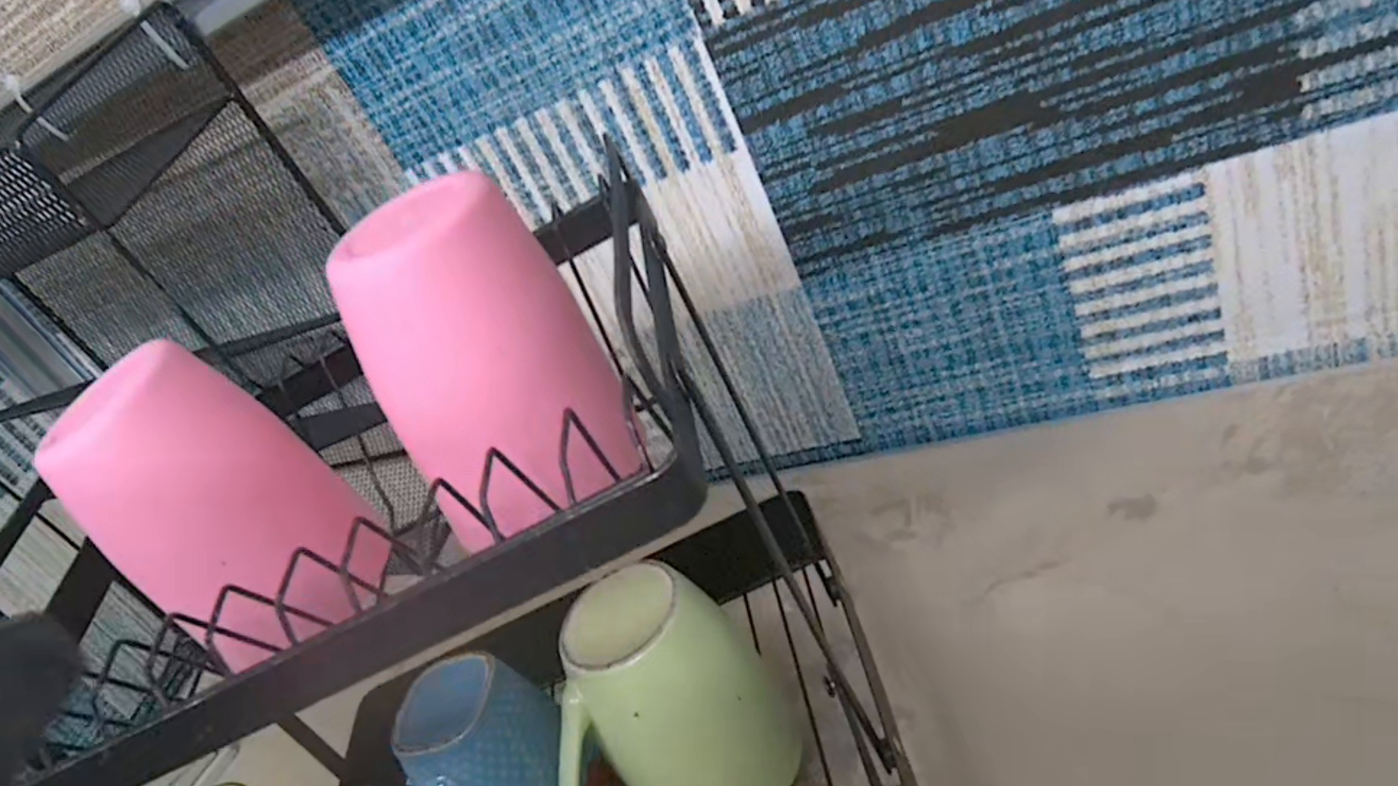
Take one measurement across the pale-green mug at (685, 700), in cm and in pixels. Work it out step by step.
True size ≈ 9.6 cm
Edges: (561, 730), (775, 679)
Apparent size = √((775 - 561)² + (730 - 679)²) = 220 px
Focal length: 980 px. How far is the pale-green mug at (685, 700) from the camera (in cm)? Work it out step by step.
Depth = focal length · true size / apparent size = 980 · 9.6 / 220 = 42.8 cm
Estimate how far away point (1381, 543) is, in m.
0.420
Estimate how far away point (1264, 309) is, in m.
0.509
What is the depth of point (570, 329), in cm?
32.0
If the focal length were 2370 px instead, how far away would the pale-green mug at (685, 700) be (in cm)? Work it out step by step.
Depth = focal length · true size / apparent size = 2370 · 9.6 / 220 = 103.4 cm
